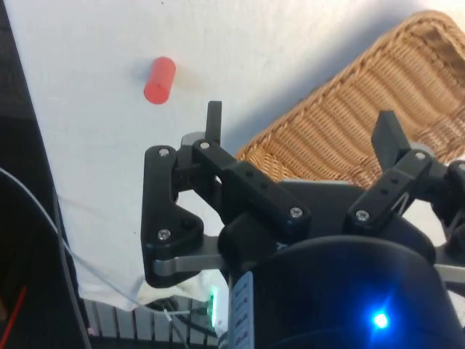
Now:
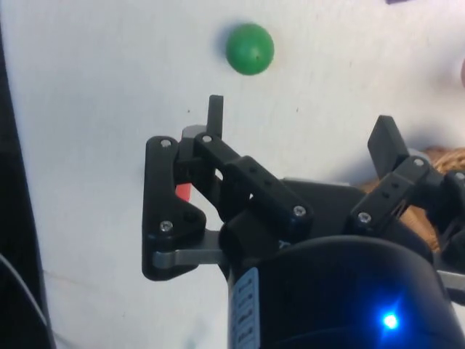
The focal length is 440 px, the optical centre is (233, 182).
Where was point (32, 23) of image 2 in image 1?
out of view
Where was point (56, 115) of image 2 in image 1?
[42, 21]
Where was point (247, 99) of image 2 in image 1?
out of view
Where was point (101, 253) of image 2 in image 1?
[103, 167]
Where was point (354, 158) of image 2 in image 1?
[325, 47]
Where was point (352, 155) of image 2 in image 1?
[322, 44]
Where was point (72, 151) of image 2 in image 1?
[61, 58]
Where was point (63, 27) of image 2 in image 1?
out of view
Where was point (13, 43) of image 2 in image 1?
out of view
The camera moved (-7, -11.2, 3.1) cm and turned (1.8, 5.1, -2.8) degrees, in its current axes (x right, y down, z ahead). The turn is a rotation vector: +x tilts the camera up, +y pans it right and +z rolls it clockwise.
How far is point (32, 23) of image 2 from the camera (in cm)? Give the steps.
Match in image 1: out of view, so can't triangulate
Depth: about 40.7 cm
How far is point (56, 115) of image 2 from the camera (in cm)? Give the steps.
Match in image 1: (42, 21)
Lens distortion: small
With the camera's turn undone = (42, 21) rotated by (-1.8, -5.1, 2.8) degrees = (4, 20)
Disparity in y = 20 - 115 = -95 px
Pixels from centre = 20 - 182 = -162 px
Depth = (focal length * move down - pixels from centre * move ahead) / disparity = (440 * (-11.2) - (-162) * 3.1) / (-95) = (-4928 - (-502.2)) / (-95) = -4425.8 / (-95) = 46.6 cm
